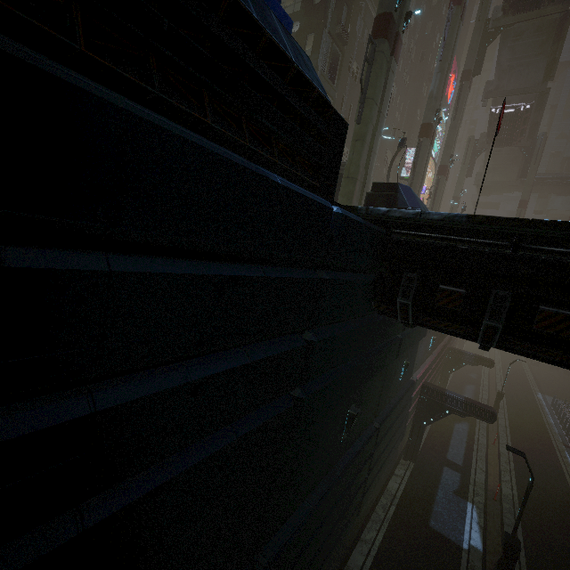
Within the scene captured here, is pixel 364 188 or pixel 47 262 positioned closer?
pixel 47 262

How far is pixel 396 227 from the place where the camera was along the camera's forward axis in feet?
20.8

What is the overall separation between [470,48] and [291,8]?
20.2 metres

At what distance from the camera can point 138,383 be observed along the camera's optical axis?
217 centimetres

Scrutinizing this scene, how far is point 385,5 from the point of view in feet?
41.7

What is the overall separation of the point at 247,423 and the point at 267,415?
364mm

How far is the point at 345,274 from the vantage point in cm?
471

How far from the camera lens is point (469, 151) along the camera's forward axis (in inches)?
1511

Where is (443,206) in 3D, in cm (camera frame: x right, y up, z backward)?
(3709, 1839, -6650)

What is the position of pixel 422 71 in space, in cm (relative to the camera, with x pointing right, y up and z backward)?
(1602, 2484, -3319)

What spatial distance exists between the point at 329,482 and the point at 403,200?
8688 mm

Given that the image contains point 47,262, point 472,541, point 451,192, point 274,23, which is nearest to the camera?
point 47,262

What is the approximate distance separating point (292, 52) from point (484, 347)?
18.1 ft

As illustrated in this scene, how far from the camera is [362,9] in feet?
72.8

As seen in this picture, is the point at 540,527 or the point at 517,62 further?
the point at 517,62

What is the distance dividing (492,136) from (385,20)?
103ft

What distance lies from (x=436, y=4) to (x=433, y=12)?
31.0 inches

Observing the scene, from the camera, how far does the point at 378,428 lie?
966cm

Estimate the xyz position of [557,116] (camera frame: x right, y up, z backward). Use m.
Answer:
(45.71, 28.35, -47.88)

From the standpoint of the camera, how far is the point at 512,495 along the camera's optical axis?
52.2 ft

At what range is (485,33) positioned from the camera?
2747 cm

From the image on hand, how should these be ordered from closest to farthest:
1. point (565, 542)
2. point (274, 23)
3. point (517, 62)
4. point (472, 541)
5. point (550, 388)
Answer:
point (274, 23) → point (472, 541) → point (565, 542) → point (517, 62) → point (550, 388)

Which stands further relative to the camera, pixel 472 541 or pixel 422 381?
pixel 422 381
